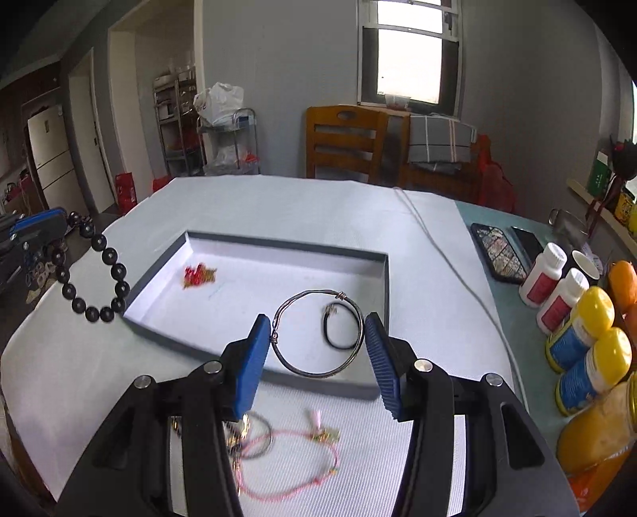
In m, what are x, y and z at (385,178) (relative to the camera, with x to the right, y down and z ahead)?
(0.350, -0.409, 1.139)

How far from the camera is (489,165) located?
809 millimetres

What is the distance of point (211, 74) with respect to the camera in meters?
1.034

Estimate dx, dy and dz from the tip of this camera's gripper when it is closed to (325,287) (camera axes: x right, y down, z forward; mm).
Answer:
(11, -4, 169)

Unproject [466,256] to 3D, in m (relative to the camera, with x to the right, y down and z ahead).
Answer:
(0.244, -0.007, 0.342)

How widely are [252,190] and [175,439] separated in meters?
0.502

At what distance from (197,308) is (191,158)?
2.455m

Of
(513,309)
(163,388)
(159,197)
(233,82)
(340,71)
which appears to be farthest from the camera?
(233,82)

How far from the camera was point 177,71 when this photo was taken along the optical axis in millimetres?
1577

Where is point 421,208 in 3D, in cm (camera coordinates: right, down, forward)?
(21.8, -10.8, 46.3)

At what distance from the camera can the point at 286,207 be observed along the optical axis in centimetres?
46.3

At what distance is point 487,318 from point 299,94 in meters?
1.247

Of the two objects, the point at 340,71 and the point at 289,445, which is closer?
the point at 289,445

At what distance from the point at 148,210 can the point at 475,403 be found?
0.655m

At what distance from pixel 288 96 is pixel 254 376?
51.89 inches

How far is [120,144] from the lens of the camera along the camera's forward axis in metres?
1.505

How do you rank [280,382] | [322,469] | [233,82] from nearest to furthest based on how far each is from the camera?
[322,469], [280,382], [233,82]

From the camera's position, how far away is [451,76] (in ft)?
2.768

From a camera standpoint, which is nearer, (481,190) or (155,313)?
(155,313)

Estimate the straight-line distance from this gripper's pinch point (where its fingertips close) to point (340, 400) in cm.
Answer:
11.0

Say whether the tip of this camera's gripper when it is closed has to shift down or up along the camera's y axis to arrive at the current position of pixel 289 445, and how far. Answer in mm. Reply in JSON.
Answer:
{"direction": "down", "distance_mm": 116}

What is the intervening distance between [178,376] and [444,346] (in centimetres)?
28.1

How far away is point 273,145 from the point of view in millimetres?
1252

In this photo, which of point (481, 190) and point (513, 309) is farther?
point (481, 190)

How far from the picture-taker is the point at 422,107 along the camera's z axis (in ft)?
3.152

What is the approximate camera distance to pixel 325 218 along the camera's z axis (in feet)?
1.407

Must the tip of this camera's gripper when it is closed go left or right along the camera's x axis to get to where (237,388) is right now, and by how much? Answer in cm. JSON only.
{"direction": "left", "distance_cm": 2.7}
